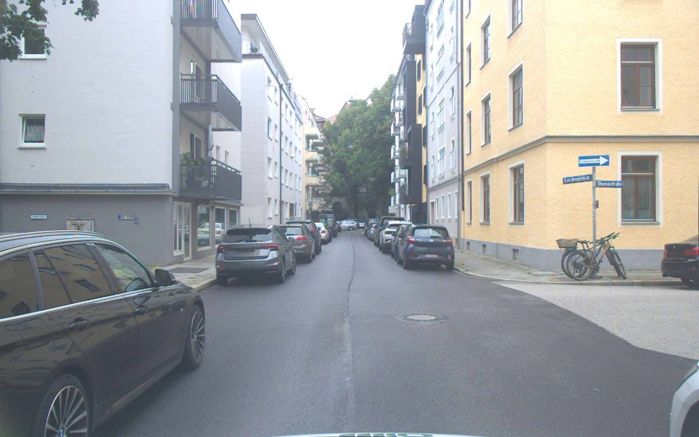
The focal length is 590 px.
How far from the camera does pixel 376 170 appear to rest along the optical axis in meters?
77.4

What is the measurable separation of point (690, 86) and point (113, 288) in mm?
18802

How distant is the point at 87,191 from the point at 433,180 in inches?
1057

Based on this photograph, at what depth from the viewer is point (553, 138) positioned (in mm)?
17837

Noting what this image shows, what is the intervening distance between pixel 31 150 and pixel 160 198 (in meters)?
4.37

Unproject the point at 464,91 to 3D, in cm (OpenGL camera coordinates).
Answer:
(569, 614, -3058)

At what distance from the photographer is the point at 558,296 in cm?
1139

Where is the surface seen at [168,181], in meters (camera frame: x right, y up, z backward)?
(-6.11, 1.04, -19.26)

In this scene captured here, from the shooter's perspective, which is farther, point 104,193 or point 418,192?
point 418,192

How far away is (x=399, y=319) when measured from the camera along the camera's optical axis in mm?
8986

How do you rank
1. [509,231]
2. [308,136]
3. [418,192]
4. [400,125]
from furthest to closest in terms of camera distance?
1. [308,136]
2. [400,125]
3. [418,192]
4. [509,231]

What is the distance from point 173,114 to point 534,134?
1199 centimetres

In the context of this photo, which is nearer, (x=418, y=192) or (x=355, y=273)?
(x=355, y=273)

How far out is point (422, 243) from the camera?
63.9 ft

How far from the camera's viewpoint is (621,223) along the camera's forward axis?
59.0 feet

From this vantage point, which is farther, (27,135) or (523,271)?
(27,135)

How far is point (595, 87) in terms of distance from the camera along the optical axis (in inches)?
708

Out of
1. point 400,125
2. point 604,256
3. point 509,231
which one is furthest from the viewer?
point 400,125

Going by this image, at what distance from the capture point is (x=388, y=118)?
68646 millimetres

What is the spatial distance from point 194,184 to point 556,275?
474 inches

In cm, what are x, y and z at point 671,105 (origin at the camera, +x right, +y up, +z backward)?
(969, 320, -1802)

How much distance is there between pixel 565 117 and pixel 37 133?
16853 mm

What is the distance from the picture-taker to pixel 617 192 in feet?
59.0
